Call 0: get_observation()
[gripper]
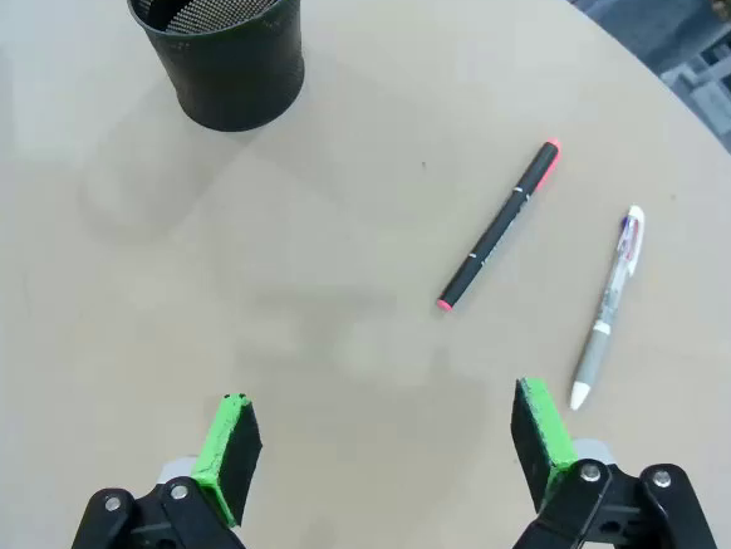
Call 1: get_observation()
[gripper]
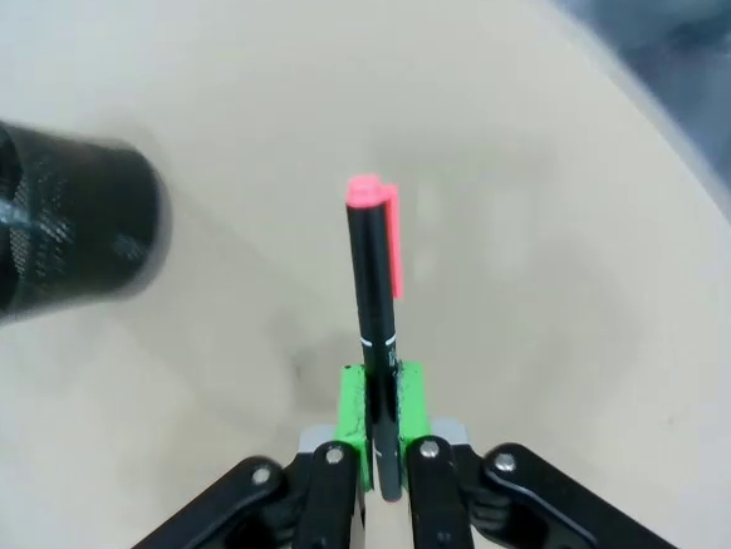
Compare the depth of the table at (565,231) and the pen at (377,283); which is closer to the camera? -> pen
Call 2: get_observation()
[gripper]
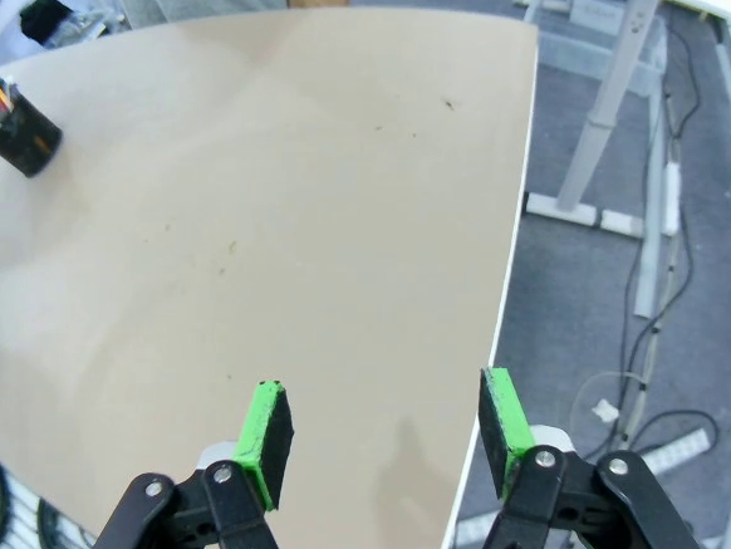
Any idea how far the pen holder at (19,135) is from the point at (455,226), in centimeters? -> 51.8
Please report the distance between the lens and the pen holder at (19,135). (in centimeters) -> 42.4
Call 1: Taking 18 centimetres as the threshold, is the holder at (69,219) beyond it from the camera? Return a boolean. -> False
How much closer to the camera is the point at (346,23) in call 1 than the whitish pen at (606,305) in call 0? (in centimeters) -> 7.2
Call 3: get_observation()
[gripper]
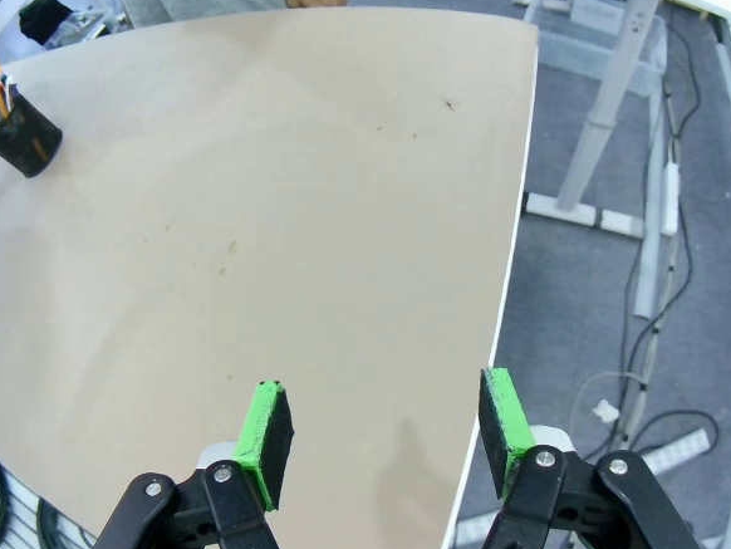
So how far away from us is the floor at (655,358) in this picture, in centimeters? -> 107.2
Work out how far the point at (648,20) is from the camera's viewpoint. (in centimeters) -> 56.6
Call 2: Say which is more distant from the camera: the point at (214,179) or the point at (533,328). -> point at (533,328)
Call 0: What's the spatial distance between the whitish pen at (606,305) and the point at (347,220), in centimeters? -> 17.2
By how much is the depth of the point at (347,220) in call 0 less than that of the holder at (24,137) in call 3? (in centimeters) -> 17.8
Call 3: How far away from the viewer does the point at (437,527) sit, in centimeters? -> 27.3
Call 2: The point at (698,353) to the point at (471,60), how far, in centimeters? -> 115.0
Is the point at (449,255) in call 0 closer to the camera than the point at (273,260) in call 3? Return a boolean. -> True
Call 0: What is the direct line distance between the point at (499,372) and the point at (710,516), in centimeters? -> 25.0
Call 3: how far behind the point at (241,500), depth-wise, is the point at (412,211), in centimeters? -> 26.8
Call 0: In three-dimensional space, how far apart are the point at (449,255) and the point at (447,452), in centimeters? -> 11.4
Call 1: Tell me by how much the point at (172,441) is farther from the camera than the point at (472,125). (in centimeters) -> 3.5
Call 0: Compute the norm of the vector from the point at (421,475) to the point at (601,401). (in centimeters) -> 12.6
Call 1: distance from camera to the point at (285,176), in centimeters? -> 20.5
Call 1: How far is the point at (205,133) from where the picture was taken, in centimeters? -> 20.6
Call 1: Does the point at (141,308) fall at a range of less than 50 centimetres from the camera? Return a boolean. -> True
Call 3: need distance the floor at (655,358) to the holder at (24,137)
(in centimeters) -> 143.7
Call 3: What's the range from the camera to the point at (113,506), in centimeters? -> 31.6
